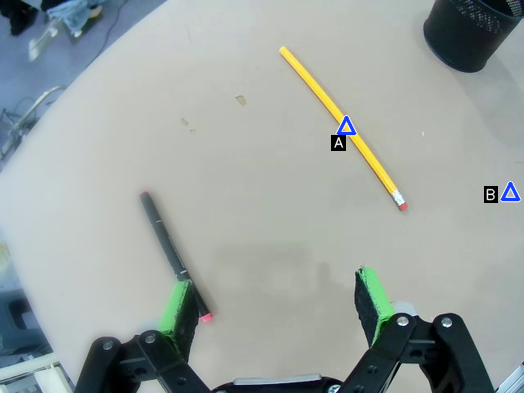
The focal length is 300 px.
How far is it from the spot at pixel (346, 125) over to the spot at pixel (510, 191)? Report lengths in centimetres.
roughly 17.9 centimeters
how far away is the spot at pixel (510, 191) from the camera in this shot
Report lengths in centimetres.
I'd say 21.4 centimeters.
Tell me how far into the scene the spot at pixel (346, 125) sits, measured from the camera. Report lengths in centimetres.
Somewhere near 24.4 centimeters.
